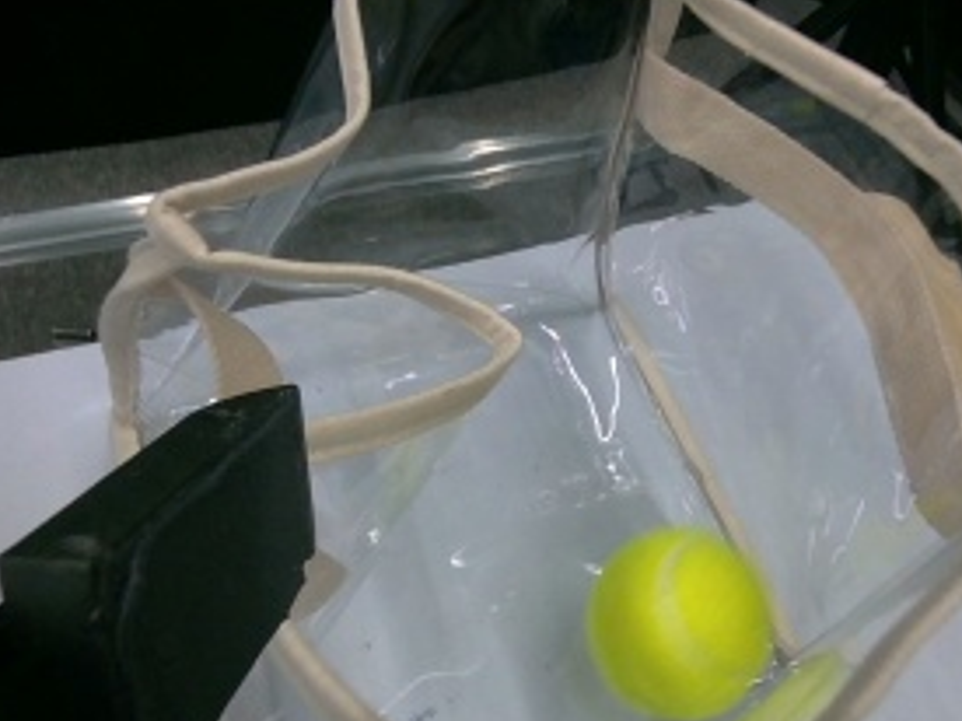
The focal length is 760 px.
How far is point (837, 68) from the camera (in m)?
0.206
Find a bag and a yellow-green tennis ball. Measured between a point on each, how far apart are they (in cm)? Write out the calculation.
Bag: pixel (624, 274), depth ~ 41.8 cm
Yellow-green tennis ball: pixel (676, 610), depth ~ 30.8 cm
Difference across the image ~ 15.1 cm
Depth difference = 41.8 - 30.8 = 11.0 cm
Total distance = sqrt(difference across the image**2 + depth difference**2) = sqrt(15.1**2 + 11.0**2) = 18.7 cm
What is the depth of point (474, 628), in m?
0.319
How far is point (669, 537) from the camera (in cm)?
33.1
